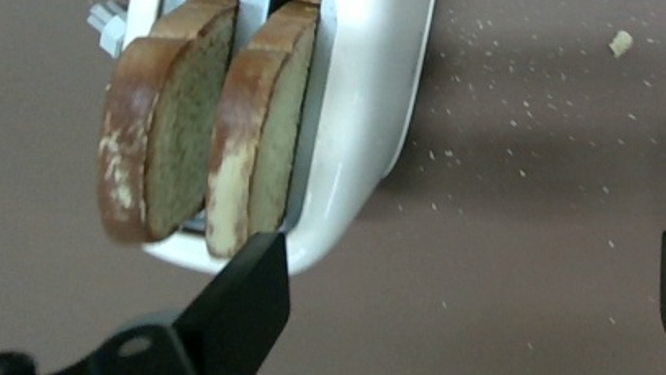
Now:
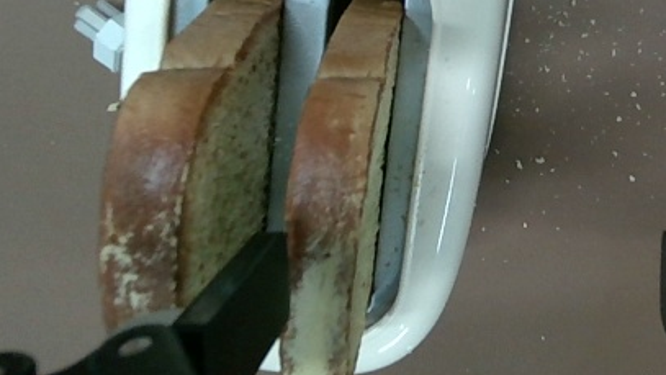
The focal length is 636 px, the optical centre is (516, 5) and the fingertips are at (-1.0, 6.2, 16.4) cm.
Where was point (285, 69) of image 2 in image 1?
[235, 50]
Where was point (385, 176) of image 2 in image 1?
[299, 131]
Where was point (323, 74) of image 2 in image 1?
[250, 46]
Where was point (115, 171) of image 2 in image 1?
[113, 93]
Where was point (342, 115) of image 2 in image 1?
[256, 69]
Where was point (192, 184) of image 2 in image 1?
[160, 106]
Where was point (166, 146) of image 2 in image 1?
[146, 81]
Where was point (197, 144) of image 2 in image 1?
[166, 82]
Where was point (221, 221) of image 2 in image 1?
[178, 142]
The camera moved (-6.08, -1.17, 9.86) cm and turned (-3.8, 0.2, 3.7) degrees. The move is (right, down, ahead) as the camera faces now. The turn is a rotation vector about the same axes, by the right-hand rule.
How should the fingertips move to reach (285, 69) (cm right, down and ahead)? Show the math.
Match in image 1: (235, 50)
Lens distortion: small
Without the rotation = (235, 50) rotated by (3.8, -0.2, -3.7) degrees = (235, 26)
Parallax in x = 235 - 285 = -50 px
Pixels from centre = 235 - 516 = -281 px
Depth = (focal length * move right - pixels from centre * move ahead) / parallax = (636 * (-6.08) - (-281) * 9.86) / (-50) = (-3866.88 - (-2770.66)) / (-50) = -1096.22 / (-50) = 21.9 cm
Right of the camera = (x - centre x) * depth / focal length = (285 - 516) * 21.9 / 636 = -8.0 cm
Down from the camera = (y - centre y) * depth / focal length = (69 - 5) * 21.9 / 636 = 2.2 cm
From the fingertips = (right, down, depth) - fingertips = (-8.0, 2.2, 21.9) - (-1.0, 6.2, 16.4) = (-7.0, -4.0, 5.5) cm
Between the fingers? no
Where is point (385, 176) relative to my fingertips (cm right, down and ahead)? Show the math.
Match in image 1: (299, 131)
Lens distortion: small
Without the rotation = (299, 131) rotated by (3.8, -0.2, -3.7) degrees = (306, 101)
Parallax in x = 306 - 385 = -79 px
Pixels from centre = 306 - 516 = -210 px
Depth = (focal length * move right - pixels from centre * move ahead) / parallax = (636 * (-6.08) - (-210) * 9.86) / (-79) = (-3866.88 - (-2070.6)) / (-79) = -1796.28 / (-79) = 22.7 cm
Right of the camera = (x - centre x) * depth / focal length = (385 - 516) * 22.7 / 636 = -4.7 cm
Down from the camera = (y - centre y) * depth / focal length = (176 - 5) * 22.7 / 636 = 6.1 cm
From the fingertips = (right, down, depth) - fingertips = (-4.7, 6.1, 22.7) - (-1.0, 6.2, 16.4) = (-3.7, -0.1, 6.3) cm
Between the fingers? no
